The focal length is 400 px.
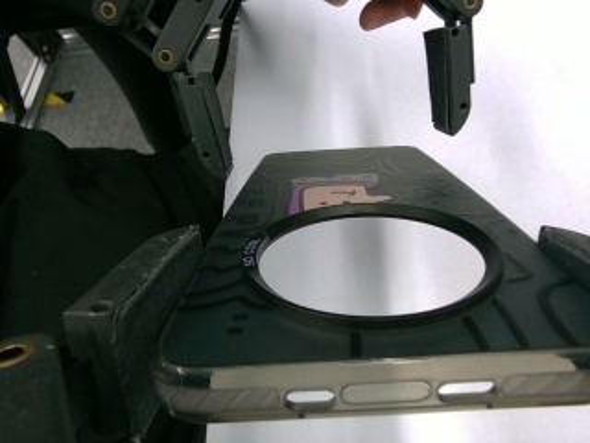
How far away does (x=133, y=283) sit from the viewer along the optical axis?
7.2 cm

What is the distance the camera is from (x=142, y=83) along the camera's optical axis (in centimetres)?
44.4

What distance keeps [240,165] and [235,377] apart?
23.1 centimetres

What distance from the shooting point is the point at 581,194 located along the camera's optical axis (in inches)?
9.17

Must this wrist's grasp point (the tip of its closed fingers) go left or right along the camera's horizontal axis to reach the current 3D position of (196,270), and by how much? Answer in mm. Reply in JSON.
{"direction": "left", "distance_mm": 40}

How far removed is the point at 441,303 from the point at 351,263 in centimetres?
5.7

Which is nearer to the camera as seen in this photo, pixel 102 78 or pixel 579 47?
pixel 579 47

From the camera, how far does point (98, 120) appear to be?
3.775ft

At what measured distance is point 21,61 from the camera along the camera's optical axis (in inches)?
49.85

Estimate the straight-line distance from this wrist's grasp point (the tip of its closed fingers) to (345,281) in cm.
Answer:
12.6

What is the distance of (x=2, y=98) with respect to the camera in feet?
3.644

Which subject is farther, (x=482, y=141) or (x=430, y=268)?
(x=482, y=141)

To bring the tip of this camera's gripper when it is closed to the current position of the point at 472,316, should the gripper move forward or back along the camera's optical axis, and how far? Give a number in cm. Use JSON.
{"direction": "back", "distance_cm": 4.4}

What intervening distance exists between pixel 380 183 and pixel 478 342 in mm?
93

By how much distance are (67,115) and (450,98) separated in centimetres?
126.0

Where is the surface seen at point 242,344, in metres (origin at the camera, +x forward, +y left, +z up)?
(0.066, 0.008, -0.020)

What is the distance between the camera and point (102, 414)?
6.7 centimetres

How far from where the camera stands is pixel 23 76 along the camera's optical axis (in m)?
1.239

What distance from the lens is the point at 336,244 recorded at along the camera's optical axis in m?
0.245

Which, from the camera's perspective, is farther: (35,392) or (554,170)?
(554,170)

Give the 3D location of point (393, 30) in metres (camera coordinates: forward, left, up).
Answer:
(0.321, -0.081, 0.156)

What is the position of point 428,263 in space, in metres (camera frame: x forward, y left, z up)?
(0.231, -0.079, -0.024)

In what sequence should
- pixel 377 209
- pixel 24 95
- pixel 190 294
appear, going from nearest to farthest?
pixel 190 294 < pixel 377 209 < pixel 24 95

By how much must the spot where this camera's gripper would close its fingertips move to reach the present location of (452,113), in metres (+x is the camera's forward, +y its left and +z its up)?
(0.043, -0.044, 0.049)

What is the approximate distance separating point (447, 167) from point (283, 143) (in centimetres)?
11.4

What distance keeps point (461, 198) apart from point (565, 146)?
18.1 centimetres

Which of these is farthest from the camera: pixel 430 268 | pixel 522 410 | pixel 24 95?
pixel 24 95
